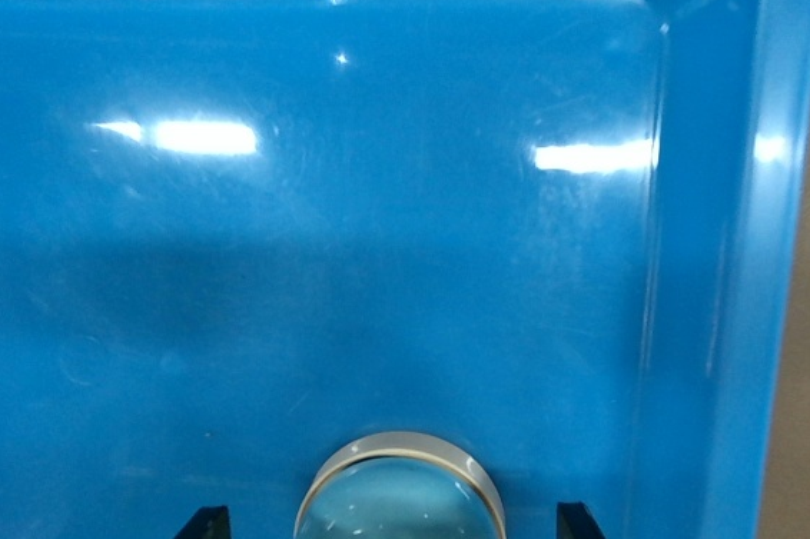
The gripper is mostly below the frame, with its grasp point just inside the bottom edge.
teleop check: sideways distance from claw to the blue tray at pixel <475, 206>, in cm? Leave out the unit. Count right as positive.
2.4
